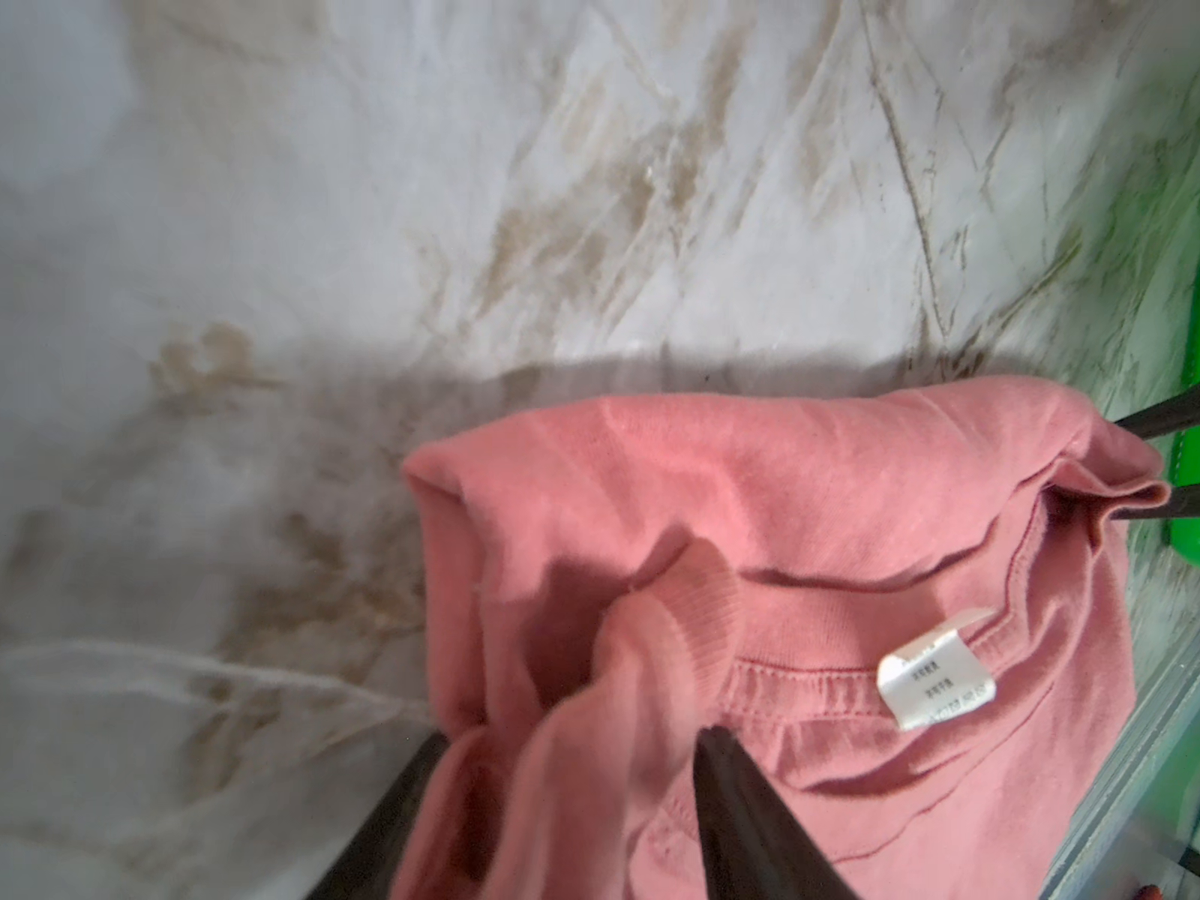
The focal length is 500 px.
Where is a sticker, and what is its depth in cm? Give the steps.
Pixel: (937, 682)
Edge pixels: (926, 633), (970, 711)
Span in pixels = sqrt((970 - 926)**2 + (711 - 633)**2) = 90 px
Physical span ~ 2.4 cm
Distance from the camera = focal length * physical span / span in pixels = 500 * 2.4 / 90 = 13.3 cm
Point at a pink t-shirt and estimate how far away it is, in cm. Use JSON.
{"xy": [687, 560], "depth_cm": 10.1}
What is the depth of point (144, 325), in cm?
6.2
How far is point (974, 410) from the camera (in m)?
0.14
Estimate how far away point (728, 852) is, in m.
0.07
